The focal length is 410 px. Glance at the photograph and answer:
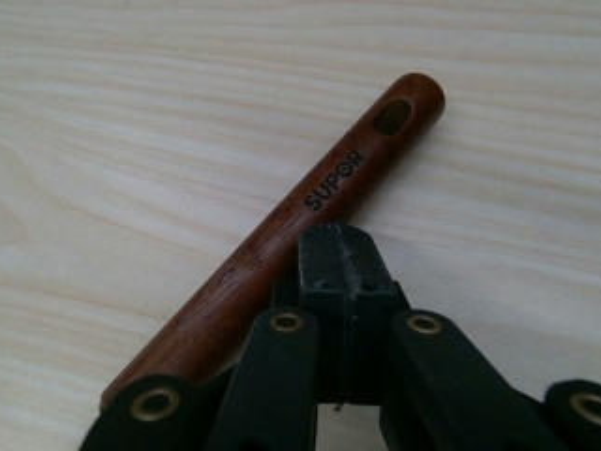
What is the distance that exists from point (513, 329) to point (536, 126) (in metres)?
0.07

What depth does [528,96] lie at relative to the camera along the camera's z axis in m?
0.14

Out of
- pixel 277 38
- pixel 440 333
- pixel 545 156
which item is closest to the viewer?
pixel 440 333

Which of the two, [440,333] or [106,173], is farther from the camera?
[106,173]

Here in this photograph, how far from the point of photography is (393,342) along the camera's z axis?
6.7 centimetres

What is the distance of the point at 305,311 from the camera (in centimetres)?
7.4

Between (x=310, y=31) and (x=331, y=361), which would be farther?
(x=310, y=31)

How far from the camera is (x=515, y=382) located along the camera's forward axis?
104 millimetres

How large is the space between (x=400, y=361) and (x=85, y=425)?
9.0 cm

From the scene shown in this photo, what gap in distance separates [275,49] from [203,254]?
8.3 cm

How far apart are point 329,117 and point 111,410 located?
4.40 inches

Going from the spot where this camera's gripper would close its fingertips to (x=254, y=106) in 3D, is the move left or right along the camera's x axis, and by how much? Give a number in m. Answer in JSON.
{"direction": "left", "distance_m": 0.022}

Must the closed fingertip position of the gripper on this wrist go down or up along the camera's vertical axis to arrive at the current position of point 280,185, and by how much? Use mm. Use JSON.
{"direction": "up", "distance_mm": 19}

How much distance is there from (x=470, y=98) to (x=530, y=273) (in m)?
0.06

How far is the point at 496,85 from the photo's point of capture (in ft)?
0.46

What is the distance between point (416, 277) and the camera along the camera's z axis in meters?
0.12

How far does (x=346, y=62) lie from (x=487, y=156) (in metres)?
0.06

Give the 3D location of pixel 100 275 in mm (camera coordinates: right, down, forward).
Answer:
(-61, 15, 123)

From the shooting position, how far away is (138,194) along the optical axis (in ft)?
0.44

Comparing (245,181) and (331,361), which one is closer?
(331,361)

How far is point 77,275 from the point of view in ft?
0.41

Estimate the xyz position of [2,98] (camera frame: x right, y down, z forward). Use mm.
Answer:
(-115, -49, 153)

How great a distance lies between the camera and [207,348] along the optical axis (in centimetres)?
8.8

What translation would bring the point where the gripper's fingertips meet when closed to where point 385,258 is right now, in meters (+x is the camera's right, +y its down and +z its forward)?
(0.019, 0.003, 0.007)

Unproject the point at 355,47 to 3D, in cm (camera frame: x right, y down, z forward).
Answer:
(2.0, -6.6, 15.1)

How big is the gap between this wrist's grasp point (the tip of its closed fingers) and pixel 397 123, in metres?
0.04

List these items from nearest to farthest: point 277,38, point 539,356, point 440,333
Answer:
point 440,333 < point 539,356 < point 277,38
